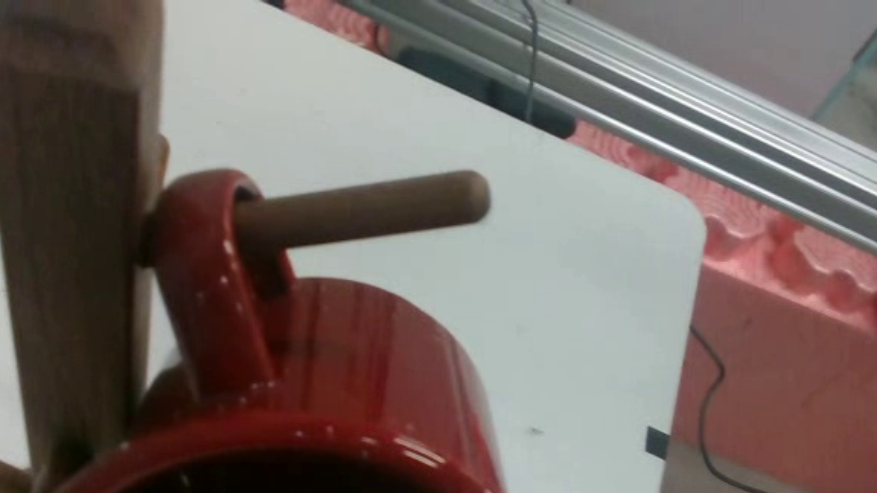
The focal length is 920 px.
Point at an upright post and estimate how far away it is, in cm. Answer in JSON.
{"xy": [61, 229], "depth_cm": 15.1}
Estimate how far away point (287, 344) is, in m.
0.169
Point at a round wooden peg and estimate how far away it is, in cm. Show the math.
Pixel: (358, 210)
Opposite edges: (237, 230), (489, 194)
Size in pixels = sqrt((489 - 237)^2 + (230 - 194)^2) = 255 px
Actual size ≈ 4.3 cm
Depth = focal length * actual size / size in pixels = 920 * 4.3 / 255 = 15.5 cm
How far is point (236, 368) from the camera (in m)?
0.155
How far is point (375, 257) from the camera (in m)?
0.533
